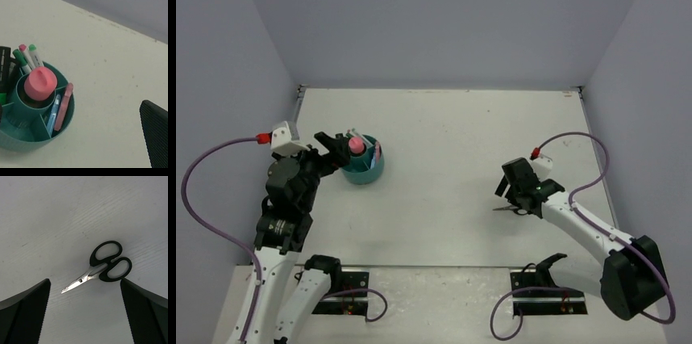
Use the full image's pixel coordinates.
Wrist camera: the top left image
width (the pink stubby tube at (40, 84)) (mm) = 40
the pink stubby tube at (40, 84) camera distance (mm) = 319
